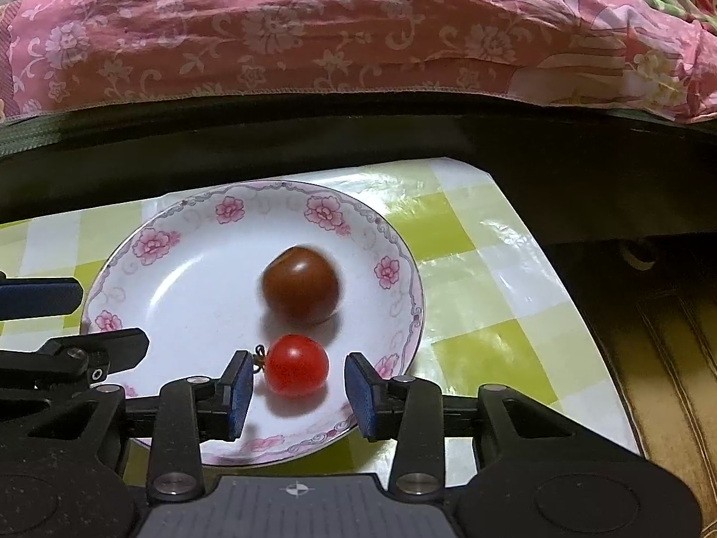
Sweeping a ruler's edge bottom-to-top across the picture, which object does it meet first, the larger dark brownish-red tomato at (301, 284) or the small red cherry tomato at (297, 365)? Answer: the small red cherry tomato
Treating the image as a 2D array with row 0 at the bottom, is the larger dark brownish-red tomato at (301, 284) in a higher-numbered row than the small red cherry tomato at (297, 365)? Answer: yes
